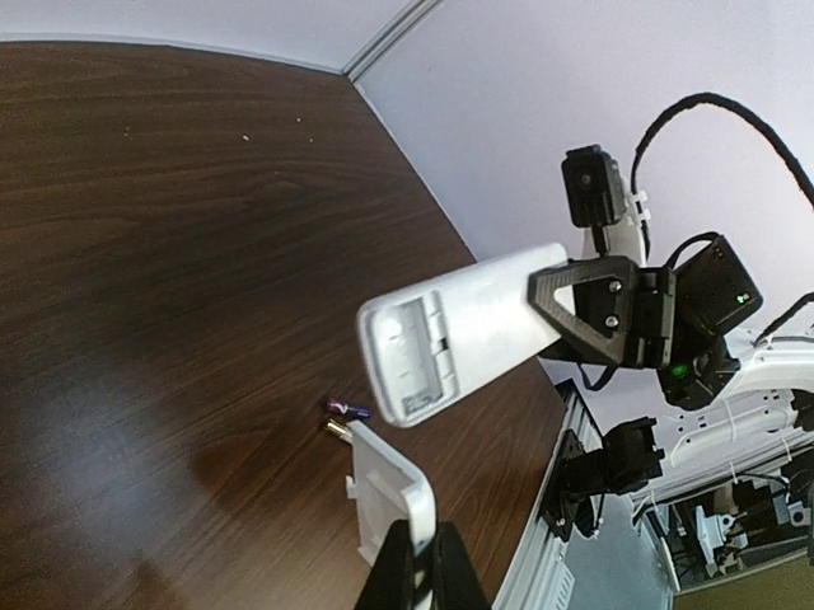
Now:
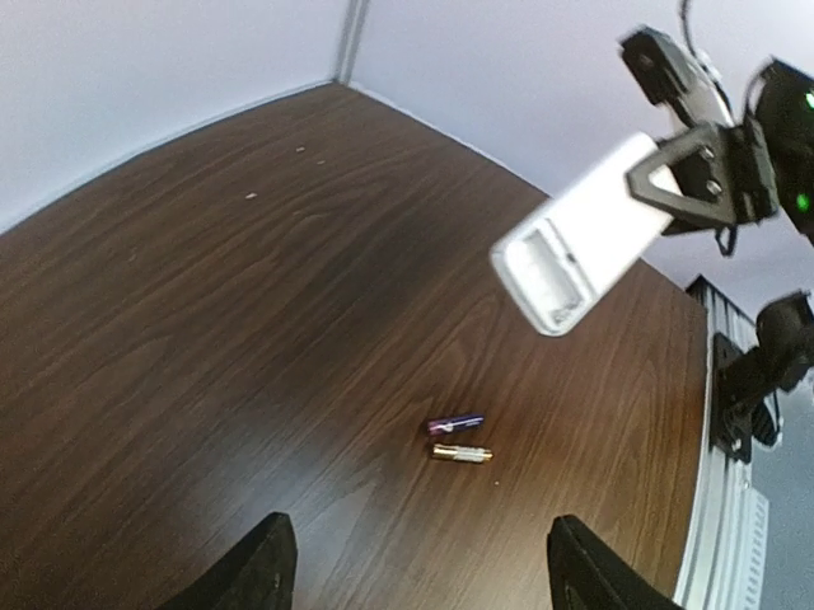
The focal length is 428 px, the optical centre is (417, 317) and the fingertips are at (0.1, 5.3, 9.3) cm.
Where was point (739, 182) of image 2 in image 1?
[638, 325]
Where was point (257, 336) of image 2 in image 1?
[211, 261]
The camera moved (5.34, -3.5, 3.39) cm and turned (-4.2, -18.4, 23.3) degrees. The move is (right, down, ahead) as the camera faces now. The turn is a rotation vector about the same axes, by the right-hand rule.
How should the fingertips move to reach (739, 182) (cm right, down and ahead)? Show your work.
Match in image 1: (638, 325)
Lens distortion: too large to triangulate
Depth by eye ≈ 20.4 cm
Right of the camera ≈ 19.9 cm
Down from the camera ≈ -8.3 cm
Offset = (right, down, depth) - fingertips = (19.9, -8.3, 20.4) - (0.1, 5.3, 9.3) = (19.8, -13.6, 11.1) cm
If I closed now, would that point be between the fingertips? no
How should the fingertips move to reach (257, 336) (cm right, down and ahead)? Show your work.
Match in image 1: (211, 261)
Lens distortion: too large to triangulate
Depth by eye ≈ 31.5 cm
Right of the camera ≈ -12.4 cm
Down from the camera ≈ 1.4 cm
Offset = (right, down, depth) - fingertips = (-12.4, 1.4, 31.5) - (0.1, 5.3, 9.3) = (-12.5, -3.9, 22.2) cm
If I closed now, would that point be between the fingertips? no
